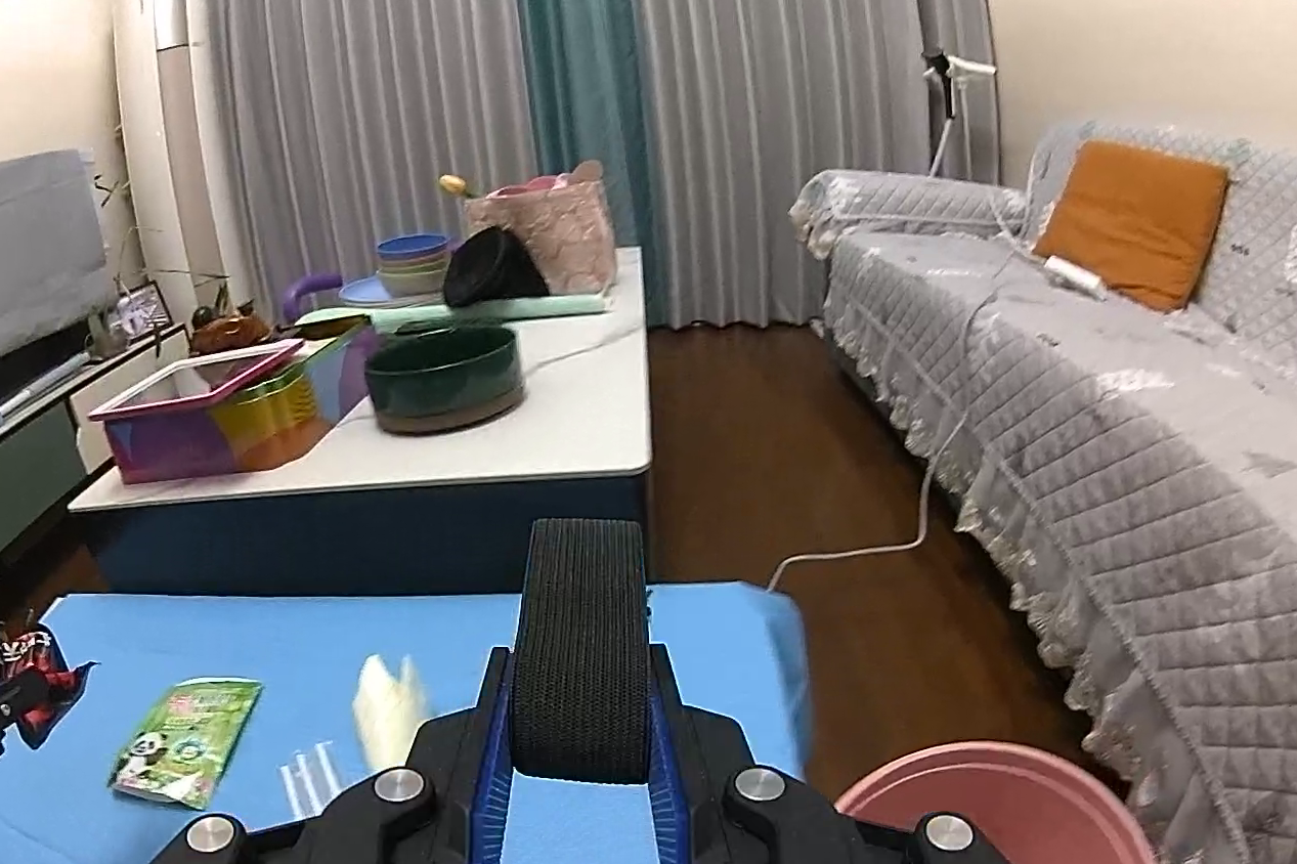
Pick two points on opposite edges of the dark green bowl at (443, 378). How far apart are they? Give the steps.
Real size ≈ 13.2 cm
Edges: (369, 391), (520, 366)
Size in the image = √((520 − 369)² + (391 − 366)²) = 153 px
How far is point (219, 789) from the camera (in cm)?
33.1
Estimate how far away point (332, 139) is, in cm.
189.1
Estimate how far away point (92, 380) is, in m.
1.294
